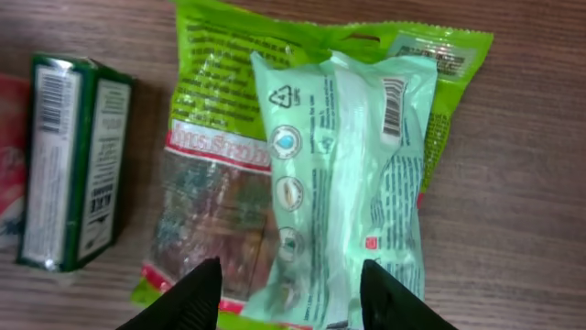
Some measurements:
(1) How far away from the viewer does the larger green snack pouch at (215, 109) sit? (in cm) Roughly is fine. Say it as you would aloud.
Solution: thirteen centimetres
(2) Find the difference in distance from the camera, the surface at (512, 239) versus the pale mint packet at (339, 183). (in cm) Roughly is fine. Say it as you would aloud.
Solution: six centimetres
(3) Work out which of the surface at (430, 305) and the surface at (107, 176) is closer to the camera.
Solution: the surface at (107, 176)
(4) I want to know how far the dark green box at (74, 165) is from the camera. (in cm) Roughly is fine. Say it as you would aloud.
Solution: twelve centimetres
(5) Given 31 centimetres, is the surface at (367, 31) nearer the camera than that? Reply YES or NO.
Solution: YES
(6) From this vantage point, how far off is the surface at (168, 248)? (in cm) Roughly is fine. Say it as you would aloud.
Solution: fourteen centimetres
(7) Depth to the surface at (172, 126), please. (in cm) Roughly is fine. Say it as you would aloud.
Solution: fourteen centimetres
